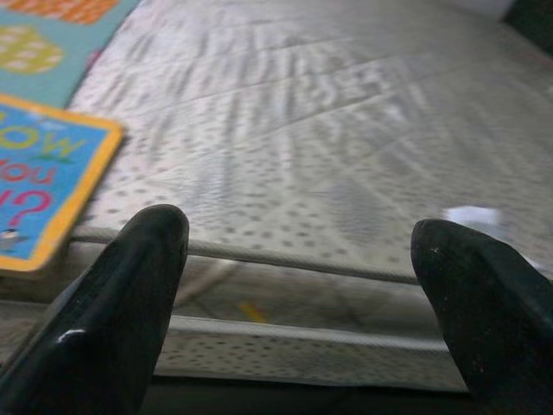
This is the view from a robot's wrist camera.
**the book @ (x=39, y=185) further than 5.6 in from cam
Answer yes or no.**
Yes.

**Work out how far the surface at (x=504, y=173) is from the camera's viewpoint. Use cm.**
52

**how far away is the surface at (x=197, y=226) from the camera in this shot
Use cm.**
31

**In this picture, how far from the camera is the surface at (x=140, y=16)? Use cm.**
57

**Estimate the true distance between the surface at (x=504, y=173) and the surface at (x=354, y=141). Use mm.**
242

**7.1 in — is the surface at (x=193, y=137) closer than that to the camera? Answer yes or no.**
No.

